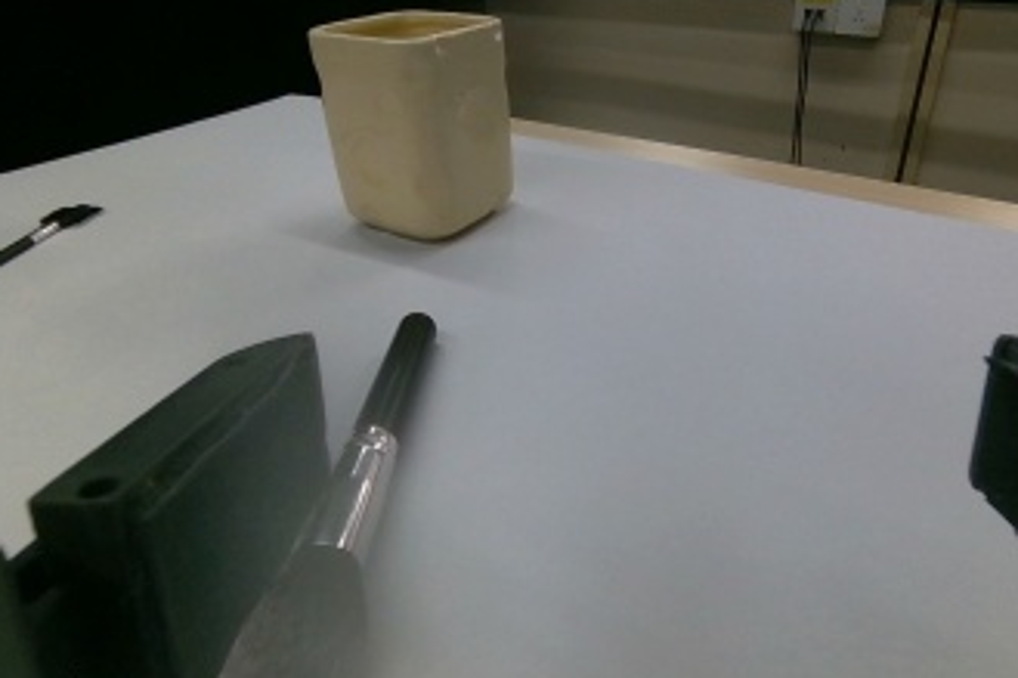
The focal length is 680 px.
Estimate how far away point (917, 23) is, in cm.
127.2
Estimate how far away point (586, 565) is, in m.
0.194
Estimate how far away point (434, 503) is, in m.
0.215
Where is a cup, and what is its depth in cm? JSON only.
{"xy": [406, 63], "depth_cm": 31.8}
